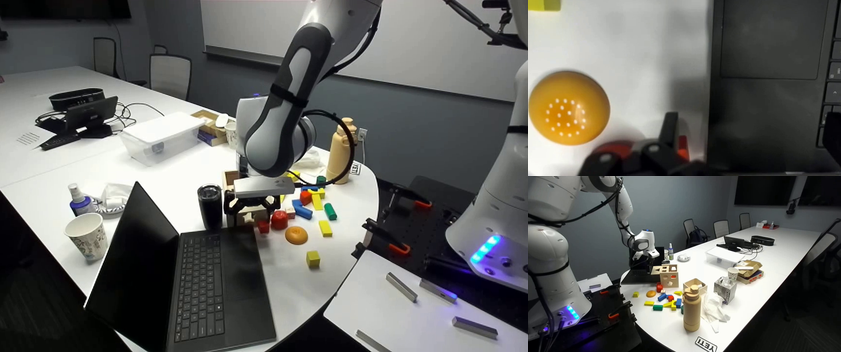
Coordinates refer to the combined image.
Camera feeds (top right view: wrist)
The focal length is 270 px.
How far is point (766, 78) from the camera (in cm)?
24.8
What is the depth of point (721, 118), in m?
0.255
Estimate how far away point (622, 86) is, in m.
0.249
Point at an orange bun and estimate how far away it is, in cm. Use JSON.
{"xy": [569, 107], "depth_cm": 23.4}
